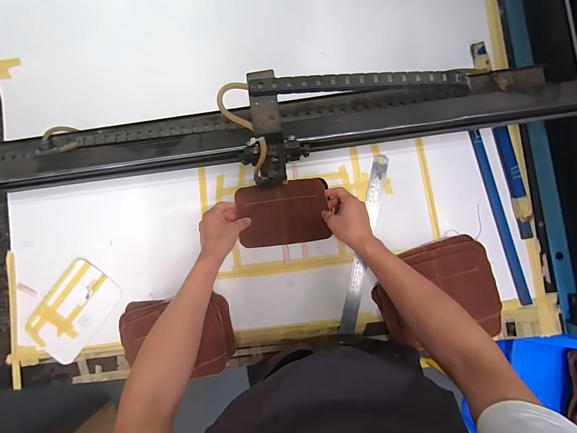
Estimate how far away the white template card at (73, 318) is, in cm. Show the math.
Opposite edges: (102, 271), (42, 350)
Actual size: about 21.4 cm
Size in the image = sqrt((102 - 42)^2 + (350 - 271)^2) = 99 px
Focal length: about 300 px
Depth = focal length * actual size / size in the image = 300 * 21.4 / 99 = 64.8 cm
